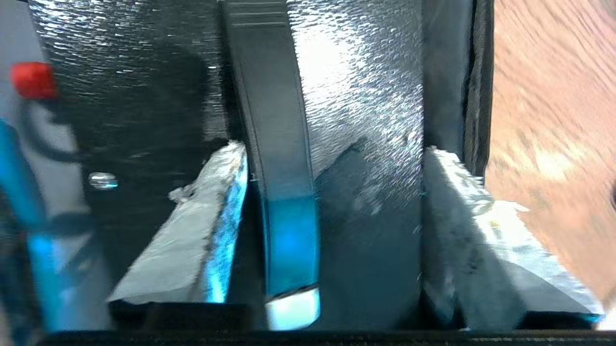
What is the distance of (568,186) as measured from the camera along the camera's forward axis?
382 millimetres

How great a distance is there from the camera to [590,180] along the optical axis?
38.9 centimetres

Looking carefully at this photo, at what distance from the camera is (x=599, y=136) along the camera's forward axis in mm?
372

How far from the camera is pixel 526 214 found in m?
0.377

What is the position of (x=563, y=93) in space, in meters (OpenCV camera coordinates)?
(0.283, -0.088, 0.341)

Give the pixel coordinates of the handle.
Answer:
[275,119]

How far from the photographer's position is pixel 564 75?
334mm

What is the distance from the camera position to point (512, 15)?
29.8 centimetres

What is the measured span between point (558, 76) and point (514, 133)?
0.076m

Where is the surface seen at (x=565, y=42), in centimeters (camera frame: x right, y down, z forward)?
(26.9, -13.7, 32.2)

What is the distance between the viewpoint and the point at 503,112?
32.8 cm

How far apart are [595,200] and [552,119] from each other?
0.148 meters

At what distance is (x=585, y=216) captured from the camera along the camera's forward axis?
404 mm

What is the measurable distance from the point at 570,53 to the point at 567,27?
0.028 metres

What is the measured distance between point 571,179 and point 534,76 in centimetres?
15.1
